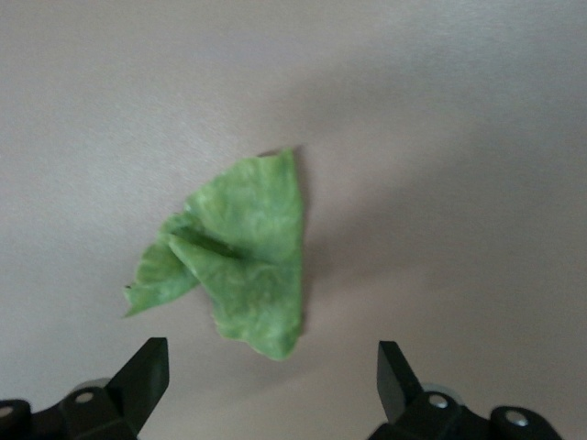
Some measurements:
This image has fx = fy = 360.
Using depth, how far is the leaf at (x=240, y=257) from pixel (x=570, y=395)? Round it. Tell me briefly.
They're about 0.23 metres apart.
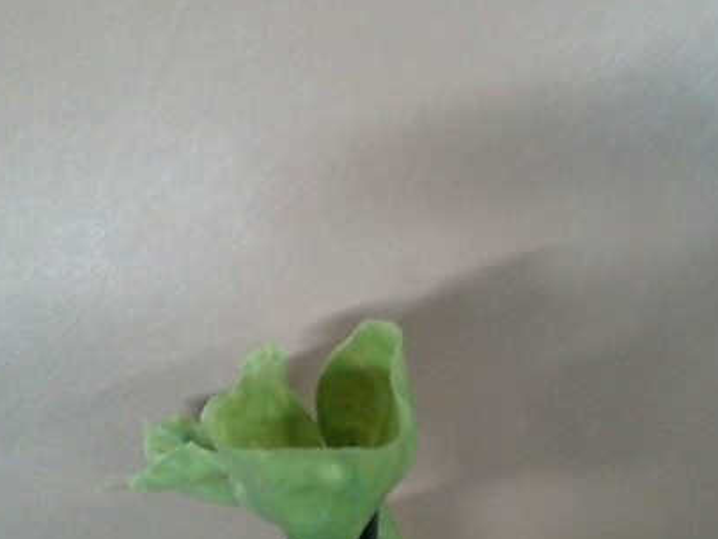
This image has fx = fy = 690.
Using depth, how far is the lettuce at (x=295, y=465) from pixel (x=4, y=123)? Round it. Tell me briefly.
They're about 0.13 metres apart.
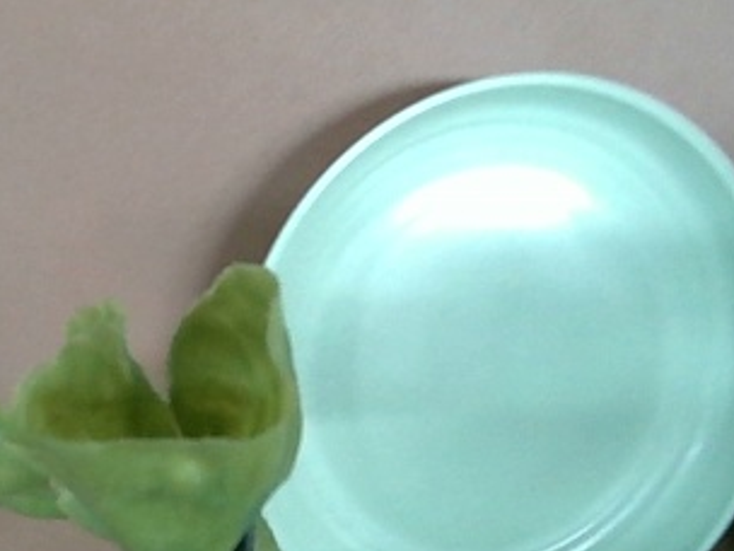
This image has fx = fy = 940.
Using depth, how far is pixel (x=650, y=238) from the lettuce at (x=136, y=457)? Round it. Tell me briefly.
They're about 0.25 metres apart.
